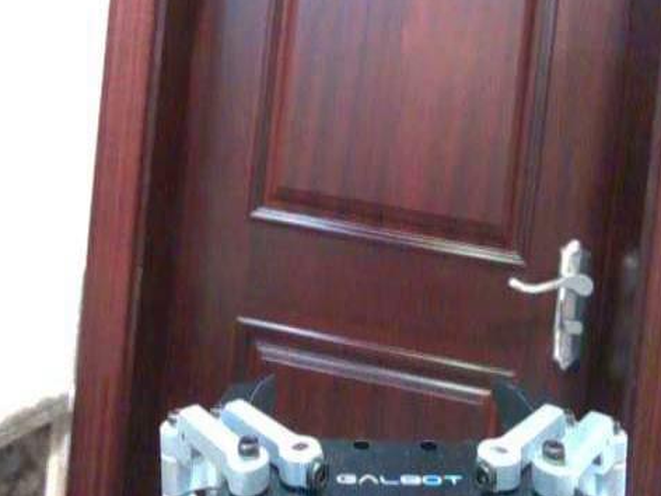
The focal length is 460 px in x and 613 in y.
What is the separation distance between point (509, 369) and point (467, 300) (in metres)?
0.100

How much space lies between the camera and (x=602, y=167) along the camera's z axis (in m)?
0.657

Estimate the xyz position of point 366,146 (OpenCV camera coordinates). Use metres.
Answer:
(0.057, -0.121, 0.719)

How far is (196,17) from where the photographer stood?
0.727 metres

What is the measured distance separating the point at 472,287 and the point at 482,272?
0.023 metres

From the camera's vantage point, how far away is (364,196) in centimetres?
72.0

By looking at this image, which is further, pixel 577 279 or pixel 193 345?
pixel 193 345

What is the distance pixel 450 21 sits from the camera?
27.44 inches

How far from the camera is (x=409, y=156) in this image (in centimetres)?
70.9

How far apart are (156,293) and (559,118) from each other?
2.092 feet

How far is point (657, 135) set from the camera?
0.574 meters

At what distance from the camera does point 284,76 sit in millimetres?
736

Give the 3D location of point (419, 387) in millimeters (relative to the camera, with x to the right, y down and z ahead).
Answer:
(138, 161, 704)

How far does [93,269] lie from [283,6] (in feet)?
1.344

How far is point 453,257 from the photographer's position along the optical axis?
69.4cm

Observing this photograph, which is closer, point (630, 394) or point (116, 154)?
point (630, 394)

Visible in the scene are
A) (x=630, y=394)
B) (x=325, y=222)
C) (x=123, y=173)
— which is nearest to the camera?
(x=630, y=394)

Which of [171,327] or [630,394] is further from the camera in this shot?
[171,327]

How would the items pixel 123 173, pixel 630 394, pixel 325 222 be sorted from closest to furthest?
pixel 630 394, pixel 123 173, pixel 325 222

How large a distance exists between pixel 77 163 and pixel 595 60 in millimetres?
779

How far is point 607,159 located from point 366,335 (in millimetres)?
415

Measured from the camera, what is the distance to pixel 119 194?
2.144 feet

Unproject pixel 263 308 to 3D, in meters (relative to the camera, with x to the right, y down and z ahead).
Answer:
(-0.105, 0.072, 0.745)
